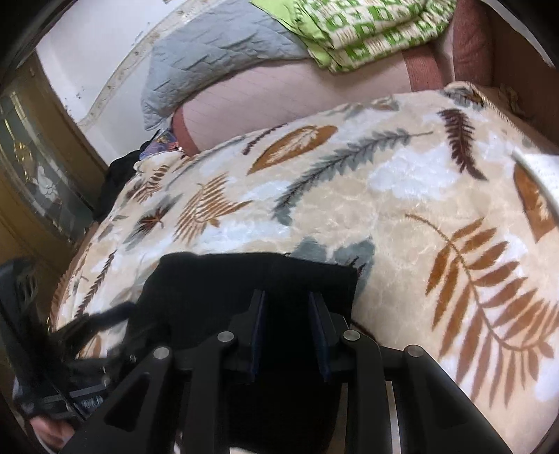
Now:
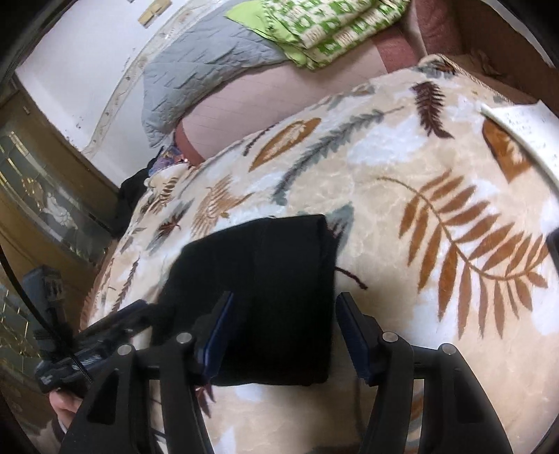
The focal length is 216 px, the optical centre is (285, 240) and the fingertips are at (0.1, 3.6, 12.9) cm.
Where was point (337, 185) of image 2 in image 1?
[355, 212]
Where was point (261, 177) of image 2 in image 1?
[262, 184]
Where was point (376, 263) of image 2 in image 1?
[396, 321]
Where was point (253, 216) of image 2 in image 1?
[249, 231]
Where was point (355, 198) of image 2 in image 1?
[377, 235]
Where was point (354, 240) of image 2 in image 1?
[373, 289]
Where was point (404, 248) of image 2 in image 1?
[429, 308]
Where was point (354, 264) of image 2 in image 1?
[369, 319]
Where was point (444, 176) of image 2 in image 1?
[476, 225]
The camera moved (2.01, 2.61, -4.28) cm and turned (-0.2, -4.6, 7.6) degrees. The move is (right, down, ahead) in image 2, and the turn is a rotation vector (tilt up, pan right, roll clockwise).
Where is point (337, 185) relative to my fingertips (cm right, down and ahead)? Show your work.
In image 1: (355, 212)
Lens distortion: small
Corrected for the turn = (355, 212) rotated by (0.2, 4.6, -7.6) degrees = (370, 200)
Shift in x = 370 - 337 = 33 px
Pixels from centre = 370 - 285 = 85 px
Depth = (focal length * move right - pixels from centre * move ahead) / shift = (216 * 2.01 - 85 * (-4.28)) / 33 = (434.16 - (-363.8)) / 33 = 797.96 / 33 = 24.2 cm
Right of the camera: about 6.2 cm
Down from the camera: about -6.5 cm
Offset = (right, down, depth) - fingertips = (6.2, -6.5, 24.2) - (0.1, 3.6, 12.9) = (6.1, -10.1, 11.3) cm
Would closing now pinch that exact spot? no
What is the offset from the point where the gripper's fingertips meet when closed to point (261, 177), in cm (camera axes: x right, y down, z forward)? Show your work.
In image 1: (262, 184)
Lens distortion: small
Corrected for the turn = (262, 184) rotated by (0.2, 4.6, -7.6) degrees = (272, 186)
Shift in x = 272 - 261 = 11 px
Pixels from centre = 272 - 285 = -13 px
Depth = (focal length * move right - pixels from centre * move ahead) / shift = (216 * 2.01 - (-13) * (-4.28)) / 11 = (434.16 - 55.64) / 11 = 378.52 / 11 = 34.4 cm
Right of the camera: about -3.8 cm
Down from the camera: about -10.4 cm
Offset = (right, down, depth) - fingertips = (-3.8, -10.4, 34.4) - (0.1, 3.6, 12.9) = (-3.9, -14.0, 21.5) cm
Would closing now pinch that exact spot? no
